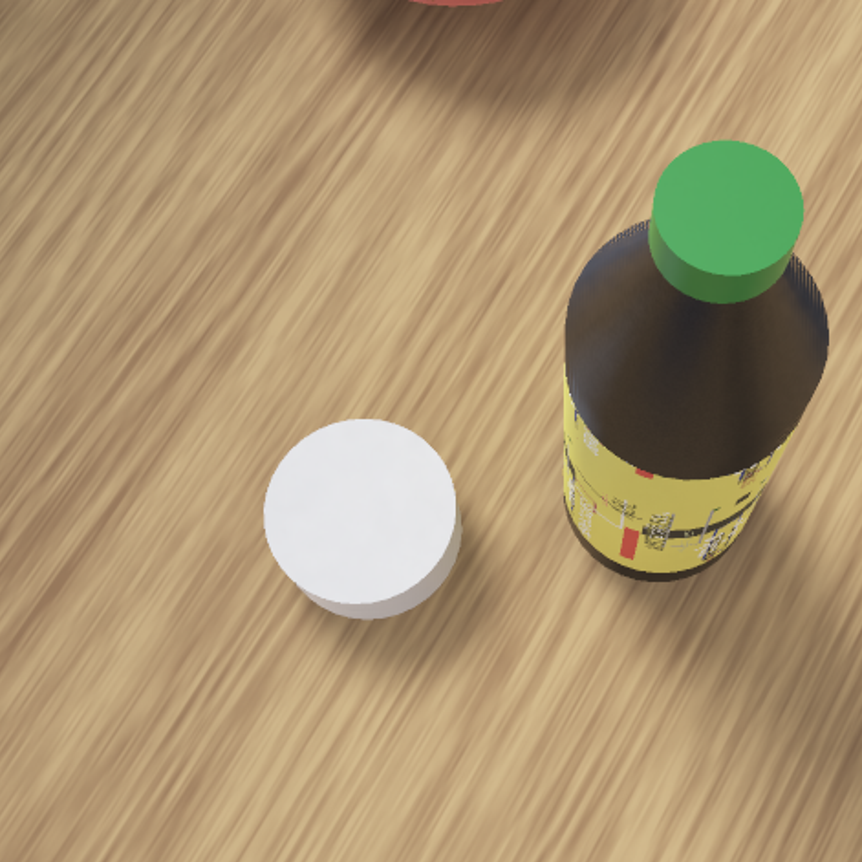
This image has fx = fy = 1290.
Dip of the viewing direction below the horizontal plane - 70°
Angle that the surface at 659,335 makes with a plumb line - 26°
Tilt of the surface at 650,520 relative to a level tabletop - 90°
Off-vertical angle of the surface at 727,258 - 90°
